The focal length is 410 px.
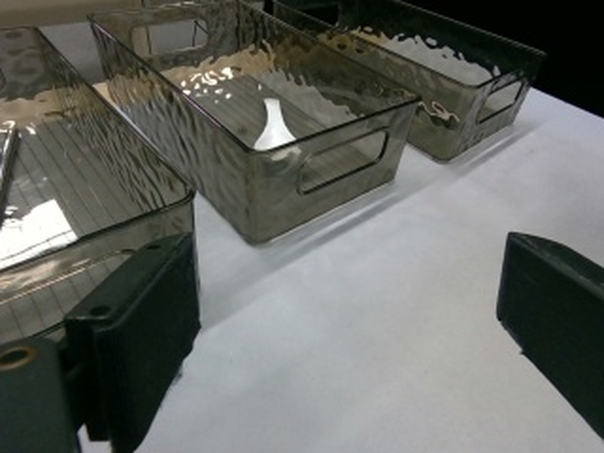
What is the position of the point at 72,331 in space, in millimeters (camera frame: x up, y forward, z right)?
(-16, 63, -35)

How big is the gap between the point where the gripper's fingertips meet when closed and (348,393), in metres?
0.127

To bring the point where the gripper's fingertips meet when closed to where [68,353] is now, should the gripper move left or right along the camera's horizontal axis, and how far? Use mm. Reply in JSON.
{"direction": "left", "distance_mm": 50}

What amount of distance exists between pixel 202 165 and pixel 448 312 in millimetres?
191

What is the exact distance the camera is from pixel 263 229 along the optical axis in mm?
272

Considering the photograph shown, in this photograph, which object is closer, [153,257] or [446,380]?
[153,257]

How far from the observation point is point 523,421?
20.8 cm

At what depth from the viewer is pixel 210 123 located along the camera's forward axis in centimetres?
25.2

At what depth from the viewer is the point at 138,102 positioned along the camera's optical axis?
0.346 meters

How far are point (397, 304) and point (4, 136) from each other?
0.341m

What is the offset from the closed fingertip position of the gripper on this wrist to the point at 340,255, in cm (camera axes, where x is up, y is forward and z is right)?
(-1.3, 17.0, 1.3)

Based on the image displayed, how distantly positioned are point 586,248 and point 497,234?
0.237ft

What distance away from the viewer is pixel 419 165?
37.5cm

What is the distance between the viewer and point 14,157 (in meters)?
0.325

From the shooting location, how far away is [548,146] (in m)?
0.423

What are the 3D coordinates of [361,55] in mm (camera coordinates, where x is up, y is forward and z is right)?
(165, 392, 58)

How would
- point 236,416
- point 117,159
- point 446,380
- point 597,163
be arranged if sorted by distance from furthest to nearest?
point 597,163, point 117,159, point 446,380, point 236,416

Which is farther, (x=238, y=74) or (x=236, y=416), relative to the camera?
(x=238, y=74)

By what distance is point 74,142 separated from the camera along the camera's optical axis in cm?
34.7

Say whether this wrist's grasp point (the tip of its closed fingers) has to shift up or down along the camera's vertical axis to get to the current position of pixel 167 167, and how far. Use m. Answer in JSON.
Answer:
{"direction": "up", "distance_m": 0.038}

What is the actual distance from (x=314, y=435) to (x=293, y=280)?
0.095 m

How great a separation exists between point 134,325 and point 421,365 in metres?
0.196

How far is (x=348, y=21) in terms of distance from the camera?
1.808 feet

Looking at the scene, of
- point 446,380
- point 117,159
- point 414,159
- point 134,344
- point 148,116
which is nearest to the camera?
point 134,344

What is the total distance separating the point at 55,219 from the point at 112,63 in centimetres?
15.8

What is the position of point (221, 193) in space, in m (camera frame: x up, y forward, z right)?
(0.023, 0.283, -0.055)

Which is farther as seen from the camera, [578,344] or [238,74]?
[238,74]
